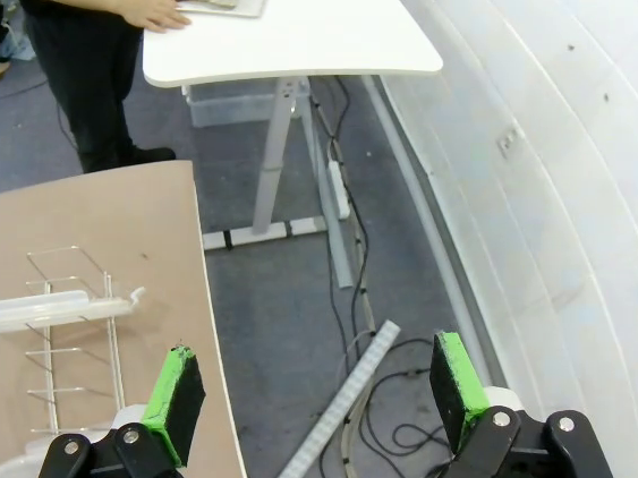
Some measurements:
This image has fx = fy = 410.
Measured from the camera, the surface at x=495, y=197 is 56.3 in away.
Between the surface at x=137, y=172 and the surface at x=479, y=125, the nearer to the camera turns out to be the surface at x=137, y=172.
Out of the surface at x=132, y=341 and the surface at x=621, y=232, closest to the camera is the surface at x=132, y=341.
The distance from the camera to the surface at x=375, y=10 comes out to 36.2 in.
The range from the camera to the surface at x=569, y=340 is 45.0 in.
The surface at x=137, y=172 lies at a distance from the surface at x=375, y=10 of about 28.5 in.
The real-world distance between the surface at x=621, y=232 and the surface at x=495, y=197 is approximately 21.7 in.
